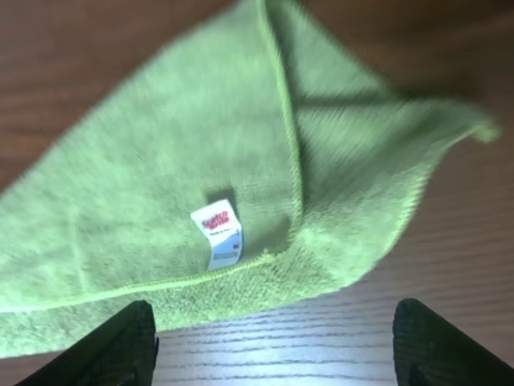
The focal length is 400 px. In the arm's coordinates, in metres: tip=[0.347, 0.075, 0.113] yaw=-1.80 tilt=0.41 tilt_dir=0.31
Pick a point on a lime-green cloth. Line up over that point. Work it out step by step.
Lime-green cloth: pixel (252, 116)
Going straight down, the gripper lands at: (319, 235)
Offset right in the image ≈ -0.038 m
Offset up in the image ≈ 0.063 m
Image right, in the arm's axes = (cos(yaw), sin(yaw)) = (cos(-1.80), sin(-1.80)) = (-0.227, -0.974)
Image up, in the arm's axes = (-sin(yaw), cos(yaw)) = (0.974, -0.227)
Move = offset right × image right + offset up × image up = -0.038 × (-0.227, -0.974) + 0.063 × (0.974, -0.227) = (0.070, 0.023) m
Target = tip + move = (0.347, 0.075) + (0.070, 0.023) = (0.417, 0.098) m
Length of the move = √(0.070² + 0.023²) = 0.074 m
Already lined up (within 0.02 m)? 0.074 ≥ 0.02, so no
